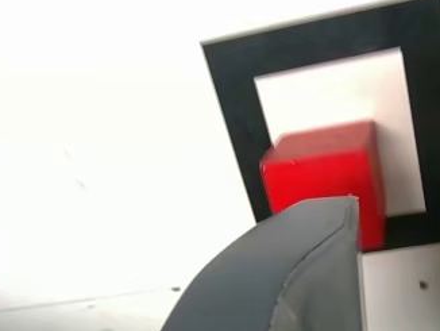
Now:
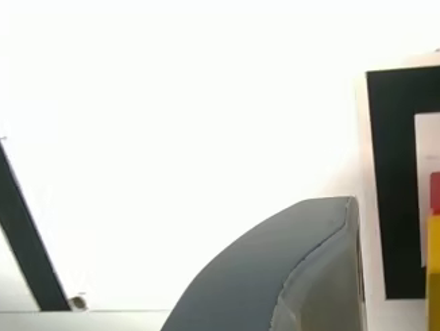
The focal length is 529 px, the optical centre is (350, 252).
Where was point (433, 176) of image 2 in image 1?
[282, 137]
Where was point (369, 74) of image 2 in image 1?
[204, 45]
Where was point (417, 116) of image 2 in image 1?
[257, 80]
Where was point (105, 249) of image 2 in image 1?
[0, 247]
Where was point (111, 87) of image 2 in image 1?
out of view
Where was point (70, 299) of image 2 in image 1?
out of view
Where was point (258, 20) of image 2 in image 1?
[90, 5]
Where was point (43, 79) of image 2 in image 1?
out of view
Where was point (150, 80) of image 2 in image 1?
[4, 75]
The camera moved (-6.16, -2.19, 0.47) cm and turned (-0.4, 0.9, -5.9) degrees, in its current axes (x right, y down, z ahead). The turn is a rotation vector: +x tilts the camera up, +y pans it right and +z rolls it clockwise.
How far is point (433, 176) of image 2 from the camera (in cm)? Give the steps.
In image 1: (282, 137)
Lens distortion: small
With the camera's turn undone = (282, 137) rotated by (0.4, -0.9, 5.9) degrees = (286, 126)
Shift in x = 286 − 433 = -147 px
Pixels from centre = 286 − 350 = -64 px
Depth = (focal length × move right − pixels from centre × move ahead) ÷ shift = (529 × (-6.16) − (-64) × 0.47) ÷ (-147) = (-3258.64 − (-30.08)) ÷ (-147) = -3228.56 ÷ (-147) = 22.0 cm
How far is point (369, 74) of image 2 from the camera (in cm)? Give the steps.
In image 1: (204, 45)
Lens distortion: small
With the camera's turn undone = (204, 45) rotated by (0.4, -0.9, 5.9) degrees = (217, 25)
Shift in x = 217 − 369 = -152 px
Pixels from centre = 217 − 350 = -133 px
Depth = (focal length × move right − pixels from centre × move ahead) ÷ shift = (529 × (-6.16) − (-133) × 0.47) ÷ (-152) = (-3258.64 − (-62.51)) ÷ (-152) = -3196.13 ÷ (-152) = 21.0 cm
